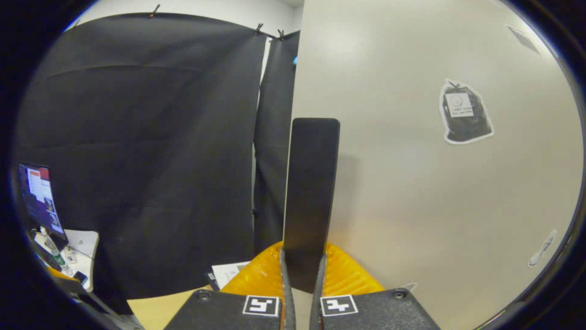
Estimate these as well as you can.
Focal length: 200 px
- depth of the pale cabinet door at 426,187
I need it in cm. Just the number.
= 10.8
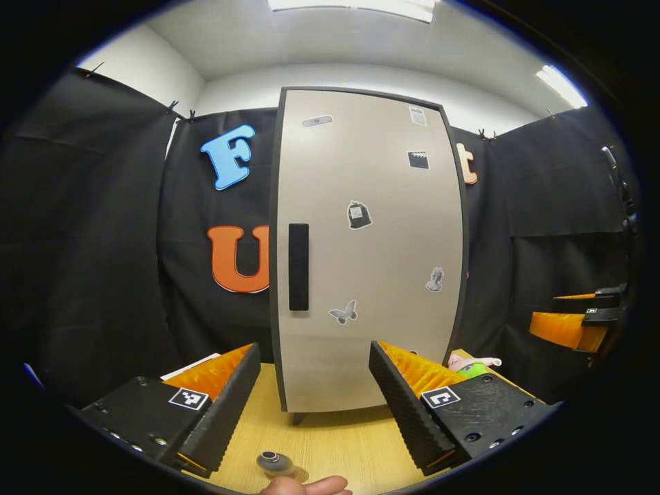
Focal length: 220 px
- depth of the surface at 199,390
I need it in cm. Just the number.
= 7.1
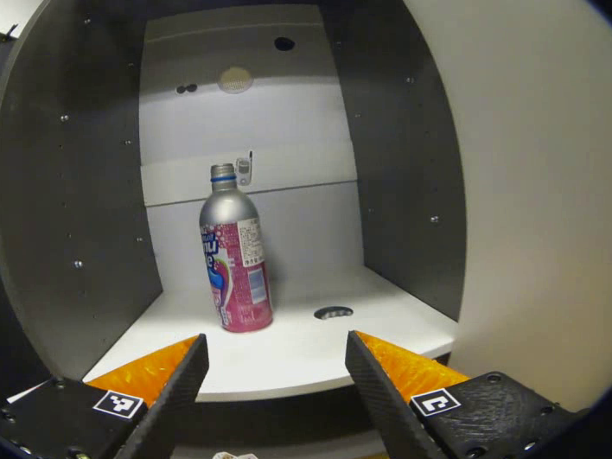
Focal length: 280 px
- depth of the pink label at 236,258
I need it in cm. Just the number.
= 25.6
